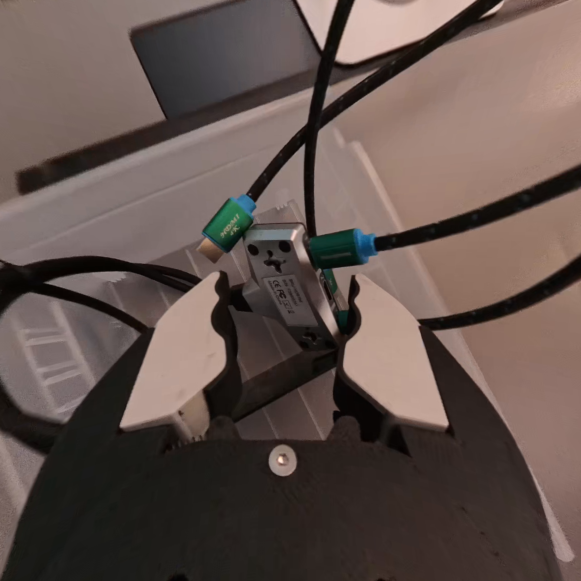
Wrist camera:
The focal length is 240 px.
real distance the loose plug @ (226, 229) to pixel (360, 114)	21 centimetres
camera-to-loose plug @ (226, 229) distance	14 centimetres
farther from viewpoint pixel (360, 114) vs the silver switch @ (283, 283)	pixel (360, 114)
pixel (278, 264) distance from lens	14 centimetres
